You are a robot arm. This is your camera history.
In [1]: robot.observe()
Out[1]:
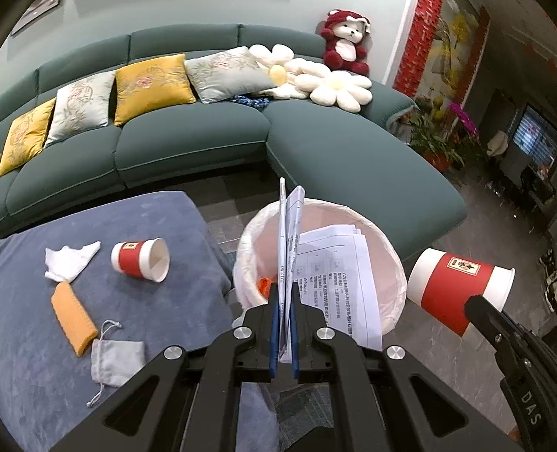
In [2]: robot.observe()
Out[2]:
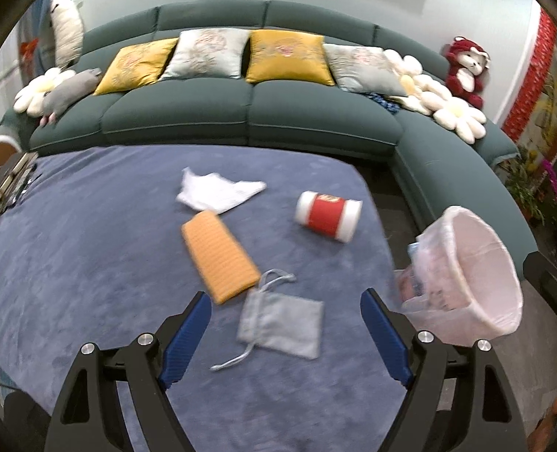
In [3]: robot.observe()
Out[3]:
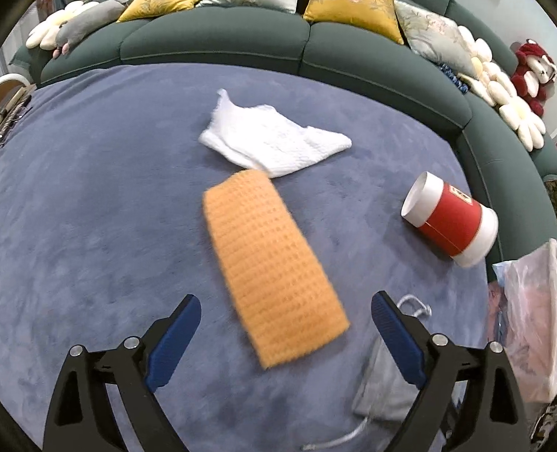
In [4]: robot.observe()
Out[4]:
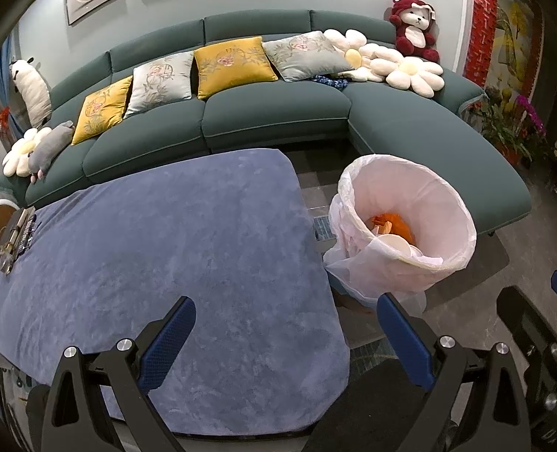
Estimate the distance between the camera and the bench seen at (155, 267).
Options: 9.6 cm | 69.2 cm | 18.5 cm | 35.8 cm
35.8 cm
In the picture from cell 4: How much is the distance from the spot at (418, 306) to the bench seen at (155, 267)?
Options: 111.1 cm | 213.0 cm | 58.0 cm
58.0 cm
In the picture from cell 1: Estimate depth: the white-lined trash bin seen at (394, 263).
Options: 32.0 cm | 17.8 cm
32.0 cm
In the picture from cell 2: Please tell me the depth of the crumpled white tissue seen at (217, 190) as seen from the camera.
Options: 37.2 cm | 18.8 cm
37.2 cm
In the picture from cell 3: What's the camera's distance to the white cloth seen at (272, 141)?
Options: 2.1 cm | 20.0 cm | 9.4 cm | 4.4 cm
20.0 cm
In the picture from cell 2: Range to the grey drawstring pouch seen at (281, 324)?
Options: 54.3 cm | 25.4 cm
25.4 cm
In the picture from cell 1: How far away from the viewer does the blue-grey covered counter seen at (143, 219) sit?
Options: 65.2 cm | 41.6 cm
41.6 cm
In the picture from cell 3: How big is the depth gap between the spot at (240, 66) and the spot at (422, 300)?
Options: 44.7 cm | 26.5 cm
44.7 cm
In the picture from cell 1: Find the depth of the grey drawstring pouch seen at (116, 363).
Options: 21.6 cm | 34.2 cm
21.6 cm
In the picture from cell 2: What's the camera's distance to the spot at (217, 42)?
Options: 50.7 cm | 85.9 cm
85.9 cm
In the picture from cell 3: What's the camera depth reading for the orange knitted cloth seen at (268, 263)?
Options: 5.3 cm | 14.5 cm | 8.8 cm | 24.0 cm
14.5 cm
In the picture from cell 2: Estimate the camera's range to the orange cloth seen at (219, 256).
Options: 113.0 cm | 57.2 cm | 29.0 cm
29.0 cm
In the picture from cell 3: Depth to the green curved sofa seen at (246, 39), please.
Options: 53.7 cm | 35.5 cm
53.7 cm
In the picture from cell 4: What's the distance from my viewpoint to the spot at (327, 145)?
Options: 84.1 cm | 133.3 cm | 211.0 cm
133.3 cm
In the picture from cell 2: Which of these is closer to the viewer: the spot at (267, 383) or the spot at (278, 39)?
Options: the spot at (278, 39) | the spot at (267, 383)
the spot at (267, 383)
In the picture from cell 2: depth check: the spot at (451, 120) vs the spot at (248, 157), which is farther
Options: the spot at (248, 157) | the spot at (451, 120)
the spot at (451, 120)
